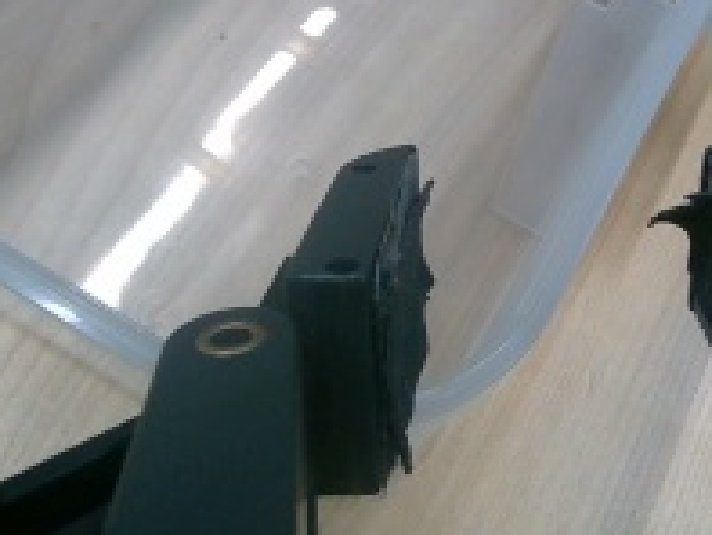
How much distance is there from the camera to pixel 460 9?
0.847 feet

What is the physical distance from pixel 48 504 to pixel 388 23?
209 millimetres

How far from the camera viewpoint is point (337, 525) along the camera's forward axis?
19.6 cm

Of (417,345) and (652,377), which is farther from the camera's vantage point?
(652,377)

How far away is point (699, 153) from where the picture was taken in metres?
0.239

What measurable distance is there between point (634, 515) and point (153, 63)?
7.39 inches

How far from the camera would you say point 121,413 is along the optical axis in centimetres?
20.6

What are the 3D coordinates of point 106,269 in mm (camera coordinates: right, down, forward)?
(-63, 0, 221)

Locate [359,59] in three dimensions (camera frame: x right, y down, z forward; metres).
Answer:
(0.002, -0.066, 0.249)

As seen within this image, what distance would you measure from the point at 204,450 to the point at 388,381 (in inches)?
1.00

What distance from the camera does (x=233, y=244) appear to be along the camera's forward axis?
224mm

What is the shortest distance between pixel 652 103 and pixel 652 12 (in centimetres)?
2.1

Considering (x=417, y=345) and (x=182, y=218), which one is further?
(x=182, y=218)

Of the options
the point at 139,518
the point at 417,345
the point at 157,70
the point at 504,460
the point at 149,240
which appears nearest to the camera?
the point at 139,518

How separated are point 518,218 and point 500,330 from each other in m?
0.036

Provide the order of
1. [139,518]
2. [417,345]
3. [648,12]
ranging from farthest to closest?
[648,12]
[417,345]
[139,518]

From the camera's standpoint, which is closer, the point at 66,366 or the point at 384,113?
the point at 66,366

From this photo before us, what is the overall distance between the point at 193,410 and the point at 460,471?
14.3 cm

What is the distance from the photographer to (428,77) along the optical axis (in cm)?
24.7

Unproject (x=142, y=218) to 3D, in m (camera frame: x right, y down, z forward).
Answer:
(-0.056, -0.014, 0.226)

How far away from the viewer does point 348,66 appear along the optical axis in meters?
0.248

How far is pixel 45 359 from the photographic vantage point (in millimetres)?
211

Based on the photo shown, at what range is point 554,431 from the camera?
20.5cm
